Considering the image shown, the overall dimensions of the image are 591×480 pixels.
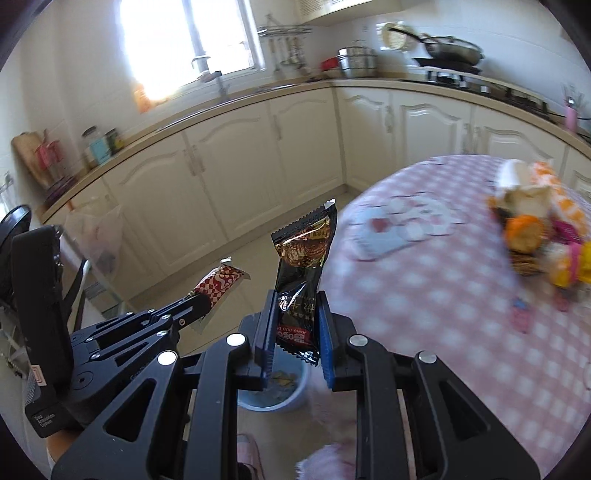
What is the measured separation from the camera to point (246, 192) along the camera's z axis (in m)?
1.166

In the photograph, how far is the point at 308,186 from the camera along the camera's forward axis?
1.368 m

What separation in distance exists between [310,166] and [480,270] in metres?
1.252

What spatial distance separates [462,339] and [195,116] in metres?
1.086

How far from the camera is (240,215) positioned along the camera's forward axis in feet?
3.985

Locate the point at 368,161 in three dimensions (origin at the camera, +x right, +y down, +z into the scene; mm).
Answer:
(425, -450, 1213)

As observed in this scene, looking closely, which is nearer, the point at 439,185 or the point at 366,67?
the point at 439,185

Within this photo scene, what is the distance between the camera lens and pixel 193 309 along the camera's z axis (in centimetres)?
16.2

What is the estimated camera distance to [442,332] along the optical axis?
11.3 cm

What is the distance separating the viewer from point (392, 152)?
40.29 inches

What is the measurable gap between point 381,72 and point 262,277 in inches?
63.45

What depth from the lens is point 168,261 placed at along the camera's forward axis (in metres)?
1.100

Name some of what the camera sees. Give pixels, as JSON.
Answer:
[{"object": "beige countertop", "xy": [143, 139]}, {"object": "window", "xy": [184, 37]}]

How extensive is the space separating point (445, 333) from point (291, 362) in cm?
70.1

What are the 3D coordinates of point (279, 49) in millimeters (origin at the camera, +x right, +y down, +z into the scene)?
(-114, -1438, 1273)

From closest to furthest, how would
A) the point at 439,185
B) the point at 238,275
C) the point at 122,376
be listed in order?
the point at 122,376 → the point at 238,275 → the point at 439,185

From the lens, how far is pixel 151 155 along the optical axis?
80.6 cm

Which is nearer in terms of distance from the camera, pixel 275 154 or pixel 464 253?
pixel 464 253
